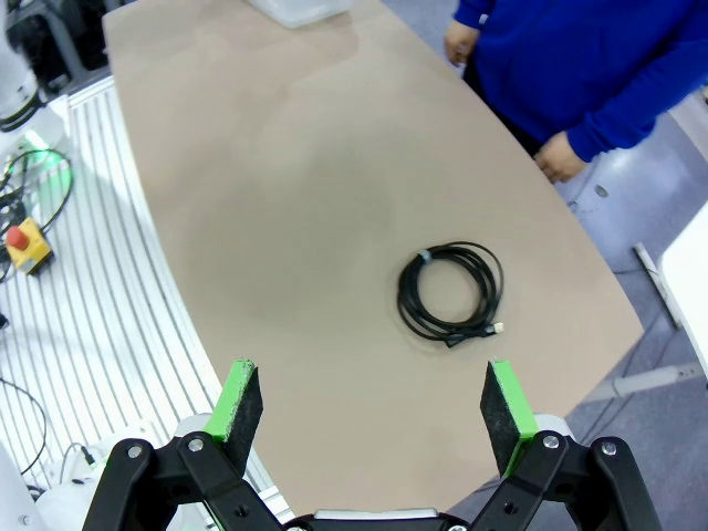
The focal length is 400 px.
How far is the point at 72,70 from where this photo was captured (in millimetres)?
1404

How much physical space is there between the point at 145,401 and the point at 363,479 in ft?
1.217

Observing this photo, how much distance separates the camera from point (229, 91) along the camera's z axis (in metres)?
0.615

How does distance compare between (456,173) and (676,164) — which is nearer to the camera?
(456,173)

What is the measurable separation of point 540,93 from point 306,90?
0.450 meters

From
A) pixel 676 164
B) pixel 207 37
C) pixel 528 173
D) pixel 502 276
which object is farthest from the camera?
pixel 676 164

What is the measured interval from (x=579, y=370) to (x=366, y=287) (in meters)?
0.335

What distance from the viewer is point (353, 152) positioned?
59.2cm

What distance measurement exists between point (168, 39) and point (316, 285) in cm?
62.1

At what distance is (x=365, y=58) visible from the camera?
0.681 meters

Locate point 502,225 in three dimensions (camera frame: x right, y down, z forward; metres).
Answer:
(0.223, -0.076, 0.577)

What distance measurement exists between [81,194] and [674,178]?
9.831ft

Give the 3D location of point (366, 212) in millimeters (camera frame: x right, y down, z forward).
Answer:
(15, -87, 556)

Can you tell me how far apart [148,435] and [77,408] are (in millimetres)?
150

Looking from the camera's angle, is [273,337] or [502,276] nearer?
[273,337]

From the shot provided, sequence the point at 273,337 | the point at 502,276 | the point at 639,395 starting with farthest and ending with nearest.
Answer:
the point at 639,395, the point at 502,276, the point at 273,337

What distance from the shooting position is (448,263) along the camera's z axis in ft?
1.780

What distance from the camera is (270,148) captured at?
22.75 inches

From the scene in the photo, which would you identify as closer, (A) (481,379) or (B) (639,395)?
(A) (481,379)

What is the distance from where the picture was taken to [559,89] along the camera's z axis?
0.633 m

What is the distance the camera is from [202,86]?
0.614 metres

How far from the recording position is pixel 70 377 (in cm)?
54.8

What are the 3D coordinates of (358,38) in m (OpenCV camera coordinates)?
(0.006, -0.474, 0.705)
